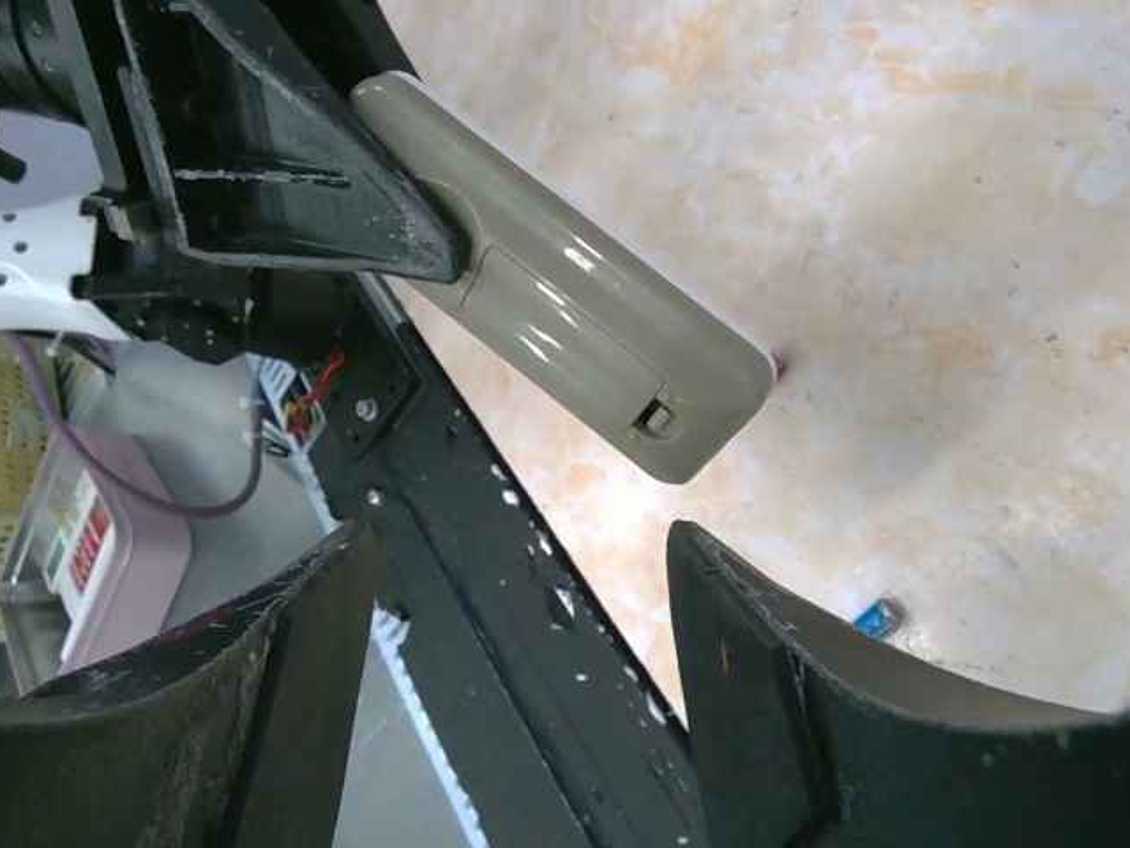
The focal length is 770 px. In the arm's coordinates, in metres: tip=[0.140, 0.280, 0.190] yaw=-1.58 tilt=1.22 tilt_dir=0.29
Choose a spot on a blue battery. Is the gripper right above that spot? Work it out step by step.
Blue battery: pixel (887, 610)
Spot straight below the gripper: (829, 576)
Error right in the image ≈ 0.020 m
Error up in the image ≈ -0.013 m
Image right, in the arm's axes = (cos(yaw), sin(yaw)) = (cos(-1.58), sin(-1.58)) = (-0.009, -1.000)
Image up, in the arm's axes = (-sin(yaw), cos(yaw)) = (1.000, -0.009)
Move = error right · image right + error up · image up = 0.020 · (-0.009, -1.000) + (-0.013) · (1.000, -0.009) = (-0.013, -0.020) m
Target = tip + move = (0.140, 0.280) + (-0.013, -0.020) = (0.127, 0.260) m
Distance to move = √((-0.013)² + (-0.020)²) = 0.024 m
Lined up (within 0.02 m)? 0.024 ≥ 0.02, so no
